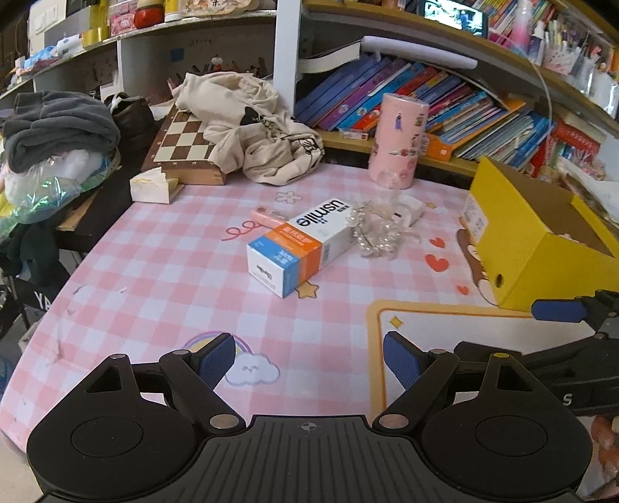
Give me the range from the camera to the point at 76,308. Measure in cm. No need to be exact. 24
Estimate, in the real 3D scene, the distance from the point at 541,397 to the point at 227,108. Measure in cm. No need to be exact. 48
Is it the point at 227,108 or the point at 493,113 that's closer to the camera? point at 227,108
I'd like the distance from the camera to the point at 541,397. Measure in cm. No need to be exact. 6
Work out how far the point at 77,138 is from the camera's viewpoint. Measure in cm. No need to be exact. 30
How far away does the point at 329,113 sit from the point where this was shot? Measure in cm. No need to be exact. 55
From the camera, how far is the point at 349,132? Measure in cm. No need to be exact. 55
